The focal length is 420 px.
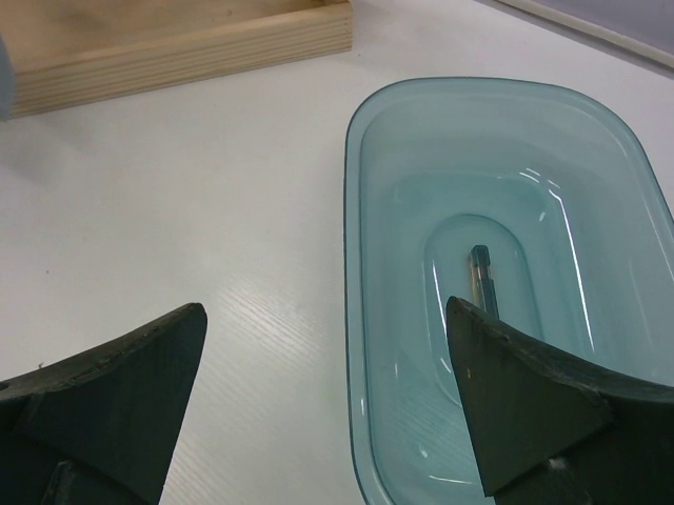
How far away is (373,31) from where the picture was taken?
0.51 m

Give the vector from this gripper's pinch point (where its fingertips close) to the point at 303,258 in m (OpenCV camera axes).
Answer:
(-0.028, -0.017, 0.240)

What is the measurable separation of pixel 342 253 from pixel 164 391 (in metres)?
0.28

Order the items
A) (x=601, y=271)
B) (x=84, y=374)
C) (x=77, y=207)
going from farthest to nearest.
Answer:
(x=77, y=207), (x=601, y=271), (x=84, y=374)

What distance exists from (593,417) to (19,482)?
0.296 ft

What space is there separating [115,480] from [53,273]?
14.72 inches

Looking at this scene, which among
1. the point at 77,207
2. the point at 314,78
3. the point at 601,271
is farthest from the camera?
the point at 314,78

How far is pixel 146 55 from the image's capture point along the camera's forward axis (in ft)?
1.45

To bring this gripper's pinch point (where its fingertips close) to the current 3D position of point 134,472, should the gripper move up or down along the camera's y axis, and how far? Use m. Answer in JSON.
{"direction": "down", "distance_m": 0.033}

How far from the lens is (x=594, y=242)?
1.187ft

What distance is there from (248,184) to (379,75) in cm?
20.5

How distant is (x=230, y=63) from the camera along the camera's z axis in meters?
0.47

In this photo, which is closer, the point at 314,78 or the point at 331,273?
the point at 331,273

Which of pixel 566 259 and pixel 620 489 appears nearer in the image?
pixel 620 489

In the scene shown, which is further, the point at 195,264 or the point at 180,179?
the point at 180,179

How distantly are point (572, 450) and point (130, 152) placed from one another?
1.584ft

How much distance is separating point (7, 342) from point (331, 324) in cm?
28.6

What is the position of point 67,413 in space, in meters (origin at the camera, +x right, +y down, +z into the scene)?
(-0.050, 0.029, 0.075)

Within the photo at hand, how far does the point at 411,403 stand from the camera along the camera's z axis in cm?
33.2

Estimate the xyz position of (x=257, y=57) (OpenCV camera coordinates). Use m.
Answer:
(-0.094, -0.229, 0.477)

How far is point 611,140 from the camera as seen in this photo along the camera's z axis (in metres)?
0.34

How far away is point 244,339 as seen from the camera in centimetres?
36.0

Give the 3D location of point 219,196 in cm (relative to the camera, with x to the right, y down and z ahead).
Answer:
(-12.1, -6.0, 42.0)

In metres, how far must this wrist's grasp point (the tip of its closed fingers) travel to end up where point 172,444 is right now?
0.06

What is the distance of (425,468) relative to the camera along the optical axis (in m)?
0.31

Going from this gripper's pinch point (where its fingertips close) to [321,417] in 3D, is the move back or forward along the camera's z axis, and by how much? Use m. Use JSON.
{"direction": "forward", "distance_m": 0.183}

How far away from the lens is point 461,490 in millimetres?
307
